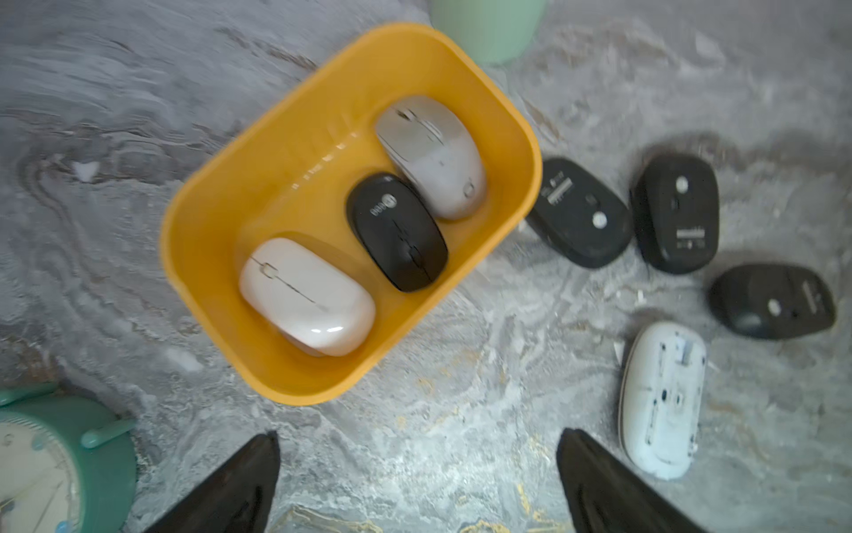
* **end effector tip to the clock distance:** 10.4 in
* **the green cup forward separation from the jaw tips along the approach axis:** 9.2 in
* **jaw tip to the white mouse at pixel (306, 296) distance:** 6.1 in
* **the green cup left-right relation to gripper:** right
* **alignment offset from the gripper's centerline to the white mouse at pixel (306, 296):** left 3.3 in / down 1.1 in
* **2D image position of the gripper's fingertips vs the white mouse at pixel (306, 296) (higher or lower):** lower
